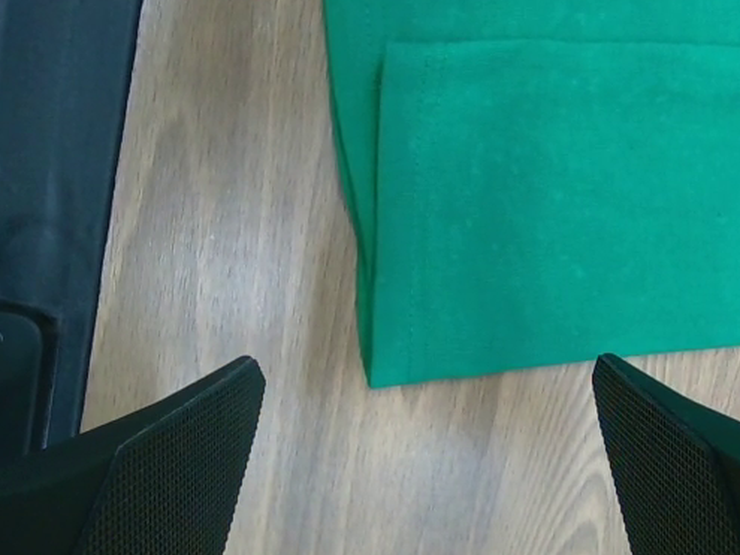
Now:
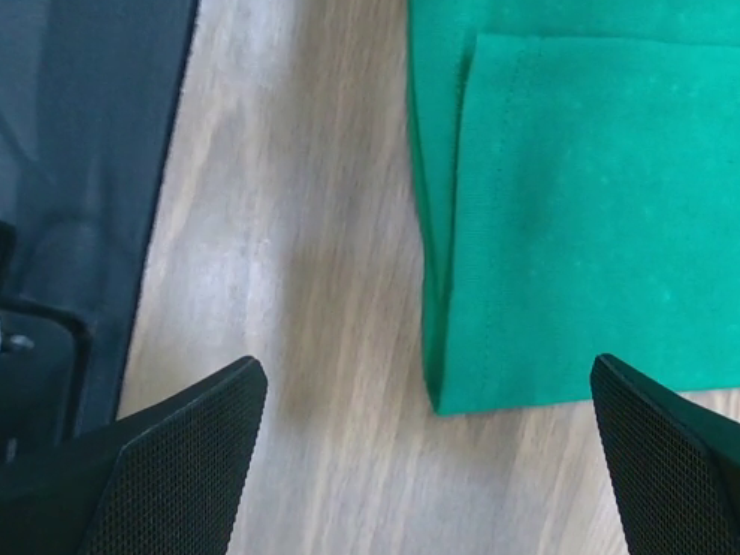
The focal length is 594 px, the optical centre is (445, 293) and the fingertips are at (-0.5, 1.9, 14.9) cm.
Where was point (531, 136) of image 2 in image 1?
[444, 133]
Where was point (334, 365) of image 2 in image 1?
[278, 347]
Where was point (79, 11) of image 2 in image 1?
[31, 36]
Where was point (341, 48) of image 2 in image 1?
[269, 59]
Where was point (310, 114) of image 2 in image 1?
[244, 120]
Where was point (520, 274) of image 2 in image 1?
[441, 257]
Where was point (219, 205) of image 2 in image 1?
[166, 206]
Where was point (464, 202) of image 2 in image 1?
[385, 195]
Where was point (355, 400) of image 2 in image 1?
[298, 377]
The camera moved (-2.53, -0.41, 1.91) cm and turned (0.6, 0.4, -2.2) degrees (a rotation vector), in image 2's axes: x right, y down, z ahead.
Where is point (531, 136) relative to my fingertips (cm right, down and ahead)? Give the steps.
Match in image 1: (444, 133)
Lens distortion: small
Without the rotation = (444, 133) rotated by (-0.6, -0.4, 2.2) degrees = (446, 140)
Shift in x = 446 − 531 = -85 px
Pixels from centre = 446 − 445 = 1 px
Depth = (focal length × move right − pixels from centre × move ahead) / shift = (594 × (-2.53) − 1 × 1.91) / (-85) = (-1502.82 − 1.91) / (-85) = -1504.73 / (-85) = 17.7 cm
Right of the camera = (x − centre x) × depth / focal length = (531 − 445) × 17.7 / 594 = 2.6 cm
Down from the camera = (y − centre y) × depth / focal length = (136 − 293) × 17.7 / 594 = -4.7 cm
Offset = (right, down, depth) − fingertips = (2.6, -4.7, 17.7) − (-0.5, 1.9, 14.9) = (3.1, -6.6, 2.8) cm
Would closing now pinch that exact spot? no
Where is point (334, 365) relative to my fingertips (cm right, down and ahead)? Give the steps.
Match in image 1: (278, 347)
Lens distortion: small
Without the rotation = (278, 347) rotated by (-0.6, -0.4, 2.2) degrees = (271, 347)
Shift in x = 271 − 334 = -63 px
Pixels from centre = 271 − 445 = -174 px
Depth = (focal length × move right − pixels from centre × move ahead) / shift = (594 × (-2.53) − (-174) × 1.91) / (-63) = (-1502.82 − (-332.34)) / (-63) = -1170.48 / (-63) = 18.6 cm
Right of the camera = (x − centre x) × depth / focal length = (334 − 445) × 18.6 / 594 = -3.5 cm
Down from the camera = (y − centre y) × depth / focal length = (365 − 293) × 18.6 / 594 = 2.3 cm
Offset = (right, down, depth) − fingertips = (-3.5, 2.3, 18.6) − (-0.5, 1.9, 14.9) = (-3.0, 0.4, 3.7) cm
Would closing now pinch that exact spot? no
